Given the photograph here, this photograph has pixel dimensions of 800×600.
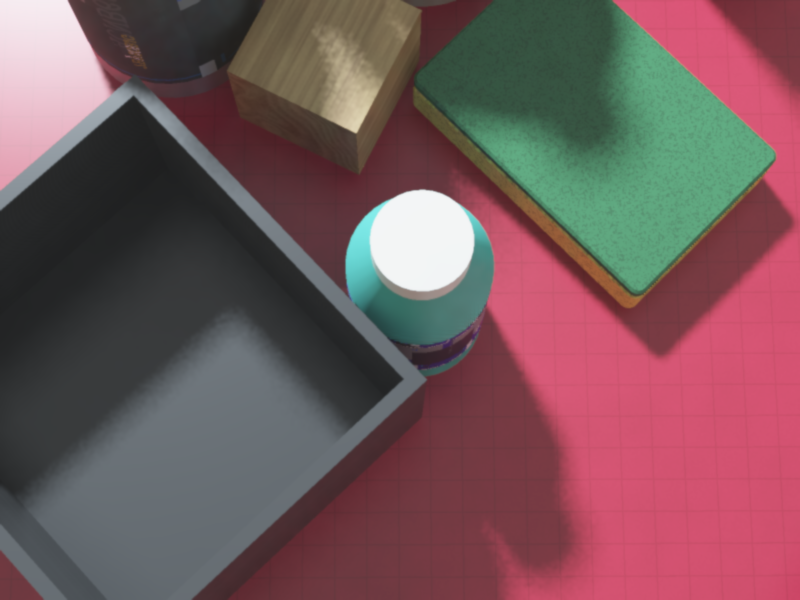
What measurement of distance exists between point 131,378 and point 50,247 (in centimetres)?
5.3

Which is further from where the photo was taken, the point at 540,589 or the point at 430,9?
the point at 430,9

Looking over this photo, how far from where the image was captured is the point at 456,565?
55.1cm

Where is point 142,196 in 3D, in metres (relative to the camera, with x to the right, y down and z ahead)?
(-0.092, -0.037, 0.574)

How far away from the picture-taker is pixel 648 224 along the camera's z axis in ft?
1.80

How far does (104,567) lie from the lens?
21.54 inches

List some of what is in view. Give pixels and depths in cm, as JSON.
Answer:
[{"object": "bottle", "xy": [422, 277], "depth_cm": 46.5}, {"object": "block", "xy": [327, 72], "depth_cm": 53.7}]

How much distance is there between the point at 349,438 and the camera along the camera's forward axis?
0.48 m

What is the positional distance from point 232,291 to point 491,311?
0.09 metres

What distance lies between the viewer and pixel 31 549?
1.593 feet

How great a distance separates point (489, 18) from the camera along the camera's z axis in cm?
56.5

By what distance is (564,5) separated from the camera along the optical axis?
1.857 ft

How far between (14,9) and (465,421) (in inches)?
8.83

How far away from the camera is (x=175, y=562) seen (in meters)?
0.55

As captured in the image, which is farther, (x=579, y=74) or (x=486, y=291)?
(x=579, y=74)

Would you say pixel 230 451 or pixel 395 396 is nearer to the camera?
pixel 395 396

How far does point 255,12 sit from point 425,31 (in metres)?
0.07

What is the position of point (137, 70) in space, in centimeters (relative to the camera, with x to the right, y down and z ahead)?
(-9.1, -8.0, 56.1)
